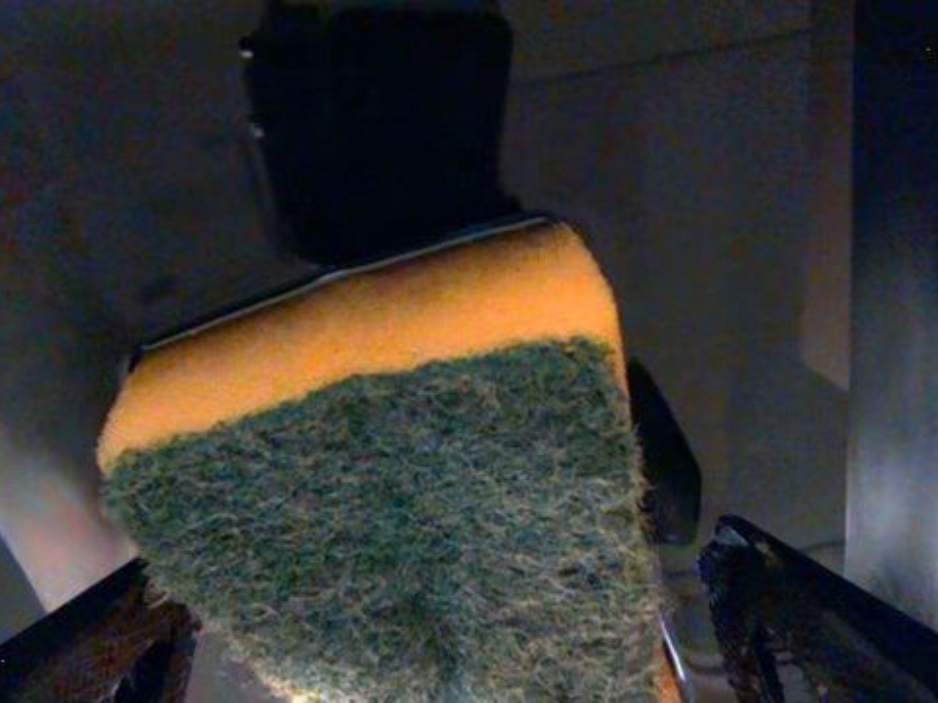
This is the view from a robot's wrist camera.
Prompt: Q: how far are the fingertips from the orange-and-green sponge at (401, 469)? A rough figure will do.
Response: About 4 centimeters.

